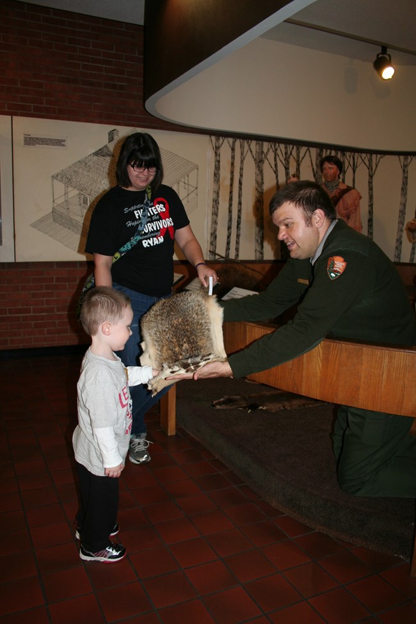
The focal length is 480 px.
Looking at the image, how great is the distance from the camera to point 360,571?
2.02 meters

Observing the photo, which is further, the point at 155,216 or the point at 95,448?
the point at 155,216

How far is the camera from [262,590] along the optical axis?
1.90 m

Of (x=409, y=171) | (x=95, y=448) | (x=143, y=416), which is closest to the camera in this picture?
(x=95, y=448)

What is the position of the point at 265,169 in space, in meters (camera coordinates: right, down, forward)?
(0.73, -1.83, 6.18)

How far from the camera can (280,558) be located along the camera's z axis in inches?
82.4

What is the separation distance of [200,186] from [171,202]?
3307mm

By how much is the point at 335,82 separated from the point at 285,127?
1082mm

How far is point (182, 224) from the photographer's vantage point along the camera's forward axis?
2.79 meters

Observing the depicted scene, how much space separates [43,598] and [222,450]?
136 cm

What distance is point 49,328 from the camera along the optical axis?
5.43 metres

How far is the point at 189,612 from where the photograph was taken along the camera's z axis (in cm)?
179

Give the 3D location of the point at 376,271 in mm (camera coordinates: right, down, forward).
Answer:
(703, -171, 2010)

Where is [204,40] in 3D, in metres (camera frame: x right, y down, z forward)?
(-0.02, -1.67, 2.96)

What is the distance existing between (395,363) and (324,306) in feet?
1.14

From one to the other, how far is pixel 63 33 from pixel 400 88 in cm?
412

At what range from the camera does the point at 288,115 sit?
518cm

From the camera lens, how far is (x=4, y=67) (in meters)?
4.84

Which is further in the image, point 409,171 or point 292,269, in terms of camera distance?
point 409,171

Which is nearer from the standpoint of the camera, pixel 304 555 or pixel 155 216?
pixel 304 555

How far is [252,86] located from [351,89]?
1.74 m

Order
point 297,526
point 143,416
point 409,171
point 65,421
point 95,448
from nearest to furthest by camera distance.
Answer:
point 95,448, point 297,526, point 143,416, point 65,421, point 409,171

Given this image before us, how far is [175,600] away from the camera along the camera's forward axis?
184 centimetres
